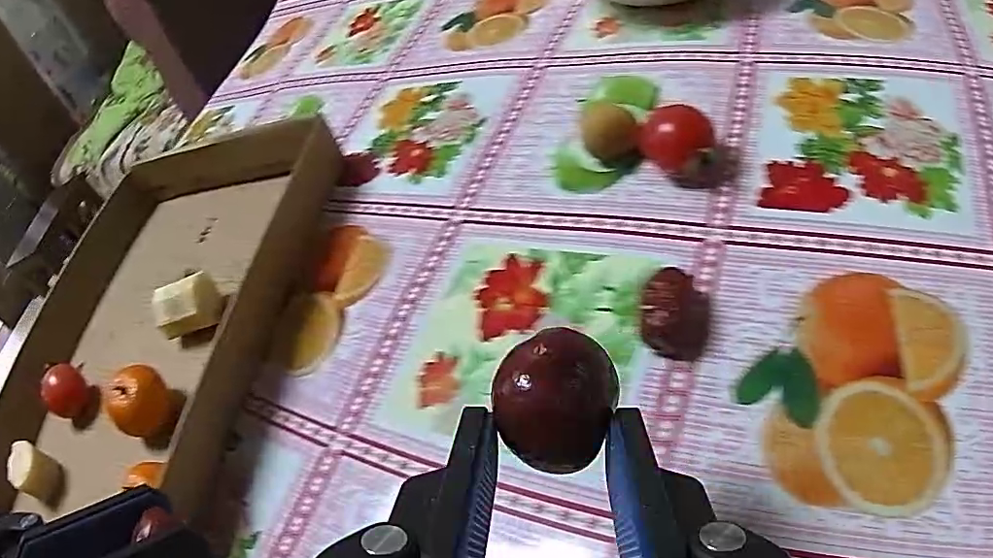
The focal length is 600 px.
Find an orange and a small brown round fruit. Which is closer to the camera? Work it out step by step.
Orange: pixel (883, 446), depth ≈ 15.9 cm
Small brown round fruit: pixel (555, 385), depth ≈ 11.3 cm
Depths: 11.3 < 15.9
Closer: small brown round fruit
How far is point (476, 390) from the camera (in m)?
0.220
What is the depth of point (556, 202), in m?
0.270
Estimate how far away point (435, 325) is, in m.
0.245
